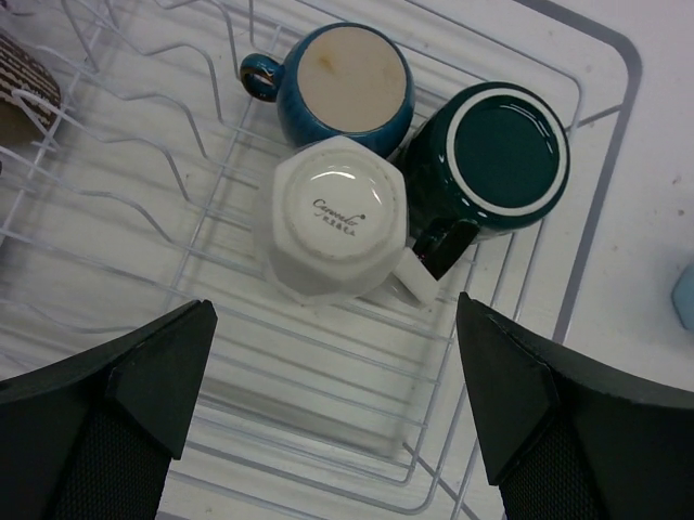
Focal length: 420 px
Query: A crop window is centered on the white cup at pixel (331, 208). To re-center it on the dark teal cup at pixel (483, 167), which way should it slide, left or right?
Result: right
Query: For someone opposite the camera, to bring the light blue mug closer to the dark teal cup at pixel (483, 167), should I say move it to your right or left?
Result: left
